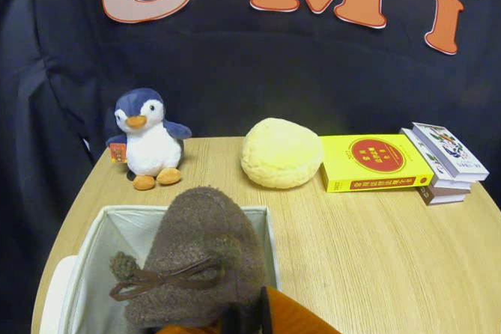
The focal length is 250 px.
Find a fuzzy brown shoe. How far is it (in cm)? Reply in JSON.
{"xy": [203, 251], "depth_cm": 12.9}
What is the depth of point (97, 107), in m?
0.674
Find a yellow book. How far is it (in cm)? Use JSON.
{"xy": [374, 163], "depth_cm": 48.9}
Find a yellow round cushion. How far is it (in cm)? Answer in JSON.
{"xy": [281, 152], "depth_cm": 42.6}
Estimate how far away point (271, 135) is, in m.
0.443
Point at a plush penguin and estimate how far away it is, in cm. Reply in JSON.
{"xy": [146, 139], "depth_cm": 44.0}
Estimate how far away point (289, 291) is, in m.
0.331
